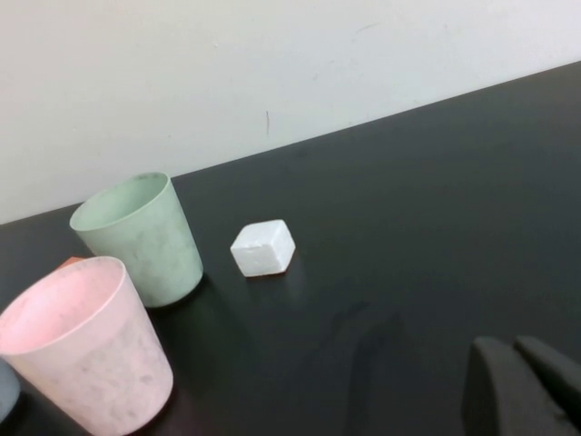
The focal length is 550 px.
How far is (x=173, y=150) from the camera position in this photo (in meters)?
0.660

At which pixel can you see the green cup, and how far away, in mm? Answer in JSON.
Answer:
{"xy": [145, 236], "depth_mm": 383}

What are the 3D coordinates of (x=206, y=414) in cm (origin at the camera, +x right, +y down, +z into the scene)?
(-4.2, 10.4, 30.3)

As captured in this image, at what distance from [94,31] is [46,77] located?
0.296ft

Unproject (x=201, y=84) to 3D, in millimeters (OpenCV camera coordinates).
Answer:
(-89, -154, 605)

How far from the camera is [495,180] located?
39.3cm

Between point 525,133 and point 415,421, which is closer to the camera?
point 415,421

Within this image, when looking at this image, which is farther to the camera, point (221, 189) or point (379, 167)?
point (221, 189)

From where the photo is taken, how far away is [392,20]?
53.1 cm

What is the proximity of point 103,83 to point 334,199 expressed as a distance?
0.329 metres

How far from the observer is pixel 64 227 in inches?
25.94

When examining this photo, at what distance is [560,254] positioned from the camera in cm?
31.0

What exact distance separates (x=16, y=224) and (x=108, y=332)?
1.700 ft

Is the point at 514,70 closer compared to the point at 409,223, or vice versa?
the point at 409,223

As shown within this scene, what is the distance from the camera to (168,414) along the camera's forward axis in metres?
0.314

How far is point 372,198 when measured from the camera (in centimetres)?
43.2

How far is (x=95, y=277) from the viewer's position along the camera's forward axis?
0.339 metres

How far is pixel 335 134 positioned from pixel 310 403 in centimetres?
34.5
